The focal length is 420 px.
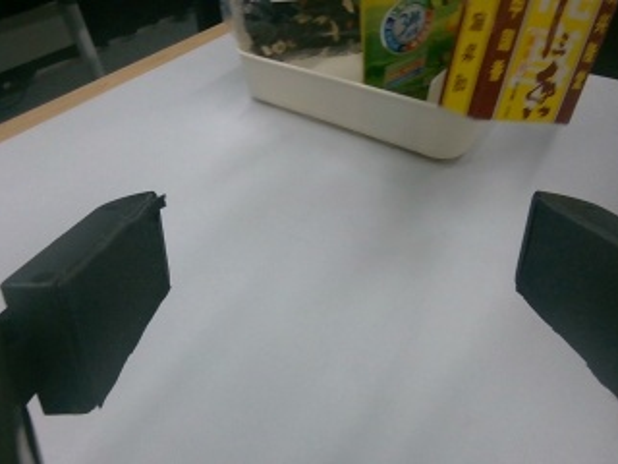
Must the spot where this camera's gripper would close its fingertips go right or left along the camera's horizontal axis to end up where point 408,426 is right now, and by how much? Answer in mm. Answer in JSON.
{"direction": "right", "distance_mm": 39}

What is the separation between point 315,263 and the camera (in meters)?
0.260

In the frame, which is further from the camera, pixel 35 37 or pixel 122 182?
pixel 35 37

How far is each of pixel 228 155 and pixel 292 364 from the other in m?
0.193

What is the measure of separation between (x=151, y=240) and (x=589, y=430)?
8.17 inches

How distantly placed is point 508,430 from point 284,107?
30.4cm

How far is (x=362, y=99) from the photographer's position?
0.321m

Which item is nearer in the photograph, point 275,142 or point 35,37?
point 275,142

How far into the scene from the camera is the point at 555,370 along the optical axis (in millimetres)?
206

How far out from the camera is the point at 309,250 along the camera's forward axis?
0.269 meters

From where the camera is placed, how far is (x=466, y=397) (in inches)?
7.82

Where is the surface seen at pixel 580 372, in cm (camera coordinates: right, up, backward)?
(13.5, -7.0, -20.5)

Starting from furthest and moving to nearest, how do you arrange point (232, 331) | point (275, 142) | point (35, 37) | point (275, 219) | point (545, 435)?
point (35, 37)
point (275, 142)
point (275, 219)
point (232, 331)
point (545, 435)

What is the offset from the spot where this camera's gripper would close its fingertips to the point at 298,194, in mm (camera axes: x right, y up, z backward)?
(-14, 23, -200)

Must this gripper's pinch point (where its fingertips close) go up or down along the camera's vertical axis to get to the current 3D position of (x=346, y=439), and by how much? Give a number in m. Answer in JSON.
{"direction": "down", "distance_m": 0.098}

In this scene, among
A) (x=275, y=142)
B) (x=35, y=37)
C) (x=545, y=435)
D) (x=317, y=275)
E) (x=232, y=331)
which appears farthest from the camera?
(x=35, y=37)

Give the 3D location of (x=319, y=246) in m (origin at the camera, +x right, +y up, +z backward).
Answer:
(0.007, -0.009, -0.270)

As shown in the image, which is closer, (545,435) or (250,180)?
(545,435)

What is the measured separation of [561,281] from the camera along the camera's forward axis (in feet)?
0.264

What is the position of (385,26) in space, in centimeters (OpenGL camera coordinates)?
(5.2, 14.1, -28.6)

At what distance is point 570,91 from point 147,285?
186 millimetres

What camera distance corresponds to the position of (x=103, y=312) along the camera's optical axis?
0.071m

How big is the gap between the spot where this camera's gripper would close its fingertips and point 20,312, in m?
0.069

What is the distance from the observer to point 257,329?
229mm

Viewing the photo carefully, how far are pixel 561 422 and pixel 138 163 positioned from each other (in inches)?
12.95

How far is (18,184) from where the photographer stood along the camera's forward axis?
0.325 meters

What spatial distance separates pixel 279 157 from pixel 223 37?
0.910 feet
